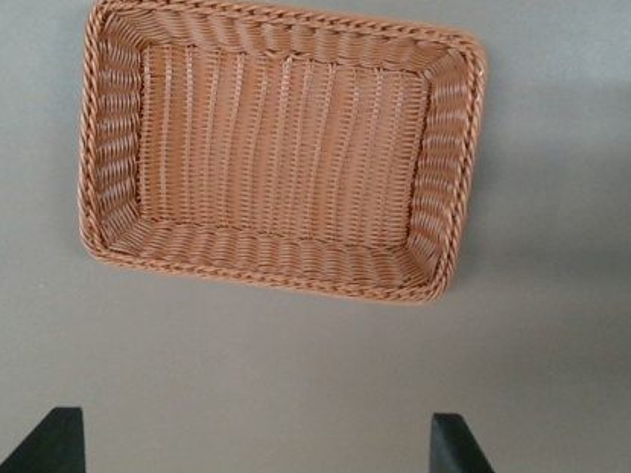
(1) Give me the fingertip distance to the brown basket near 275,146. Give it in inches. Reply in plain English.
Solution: From the fingertips, the distance to the brown basket near 275,146 comes to 17.0 in.
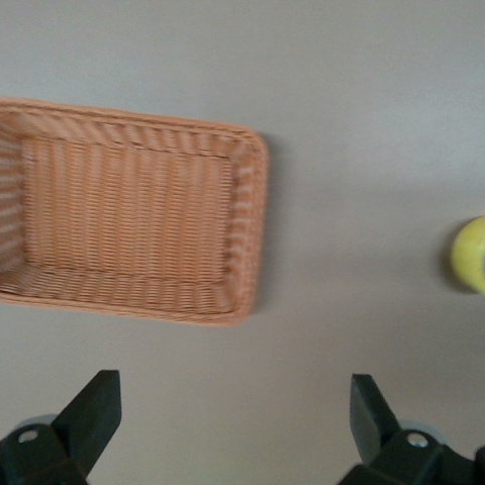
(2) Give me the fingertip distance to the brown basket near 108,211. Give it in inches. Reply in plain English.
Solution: From the fingertips, the distance to the brown basket near 108,211 comes to 16.4 in.
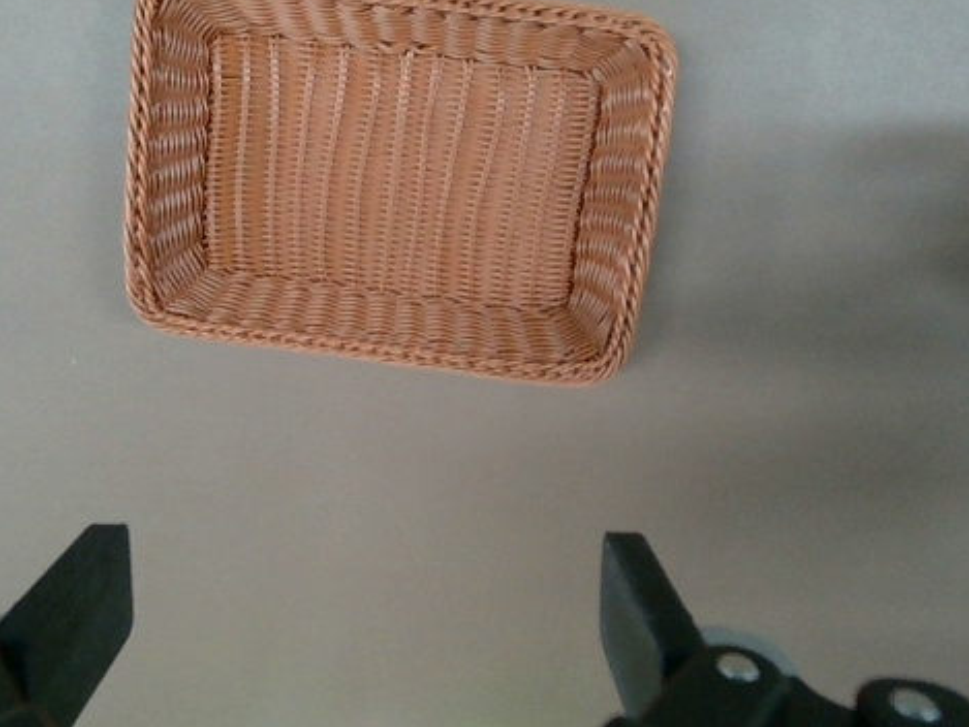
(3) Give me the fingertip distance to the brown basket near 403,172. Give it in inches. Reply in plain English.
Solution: From the fingertips, the distance to the brown basket near 403,172 comes to 17.0 in.
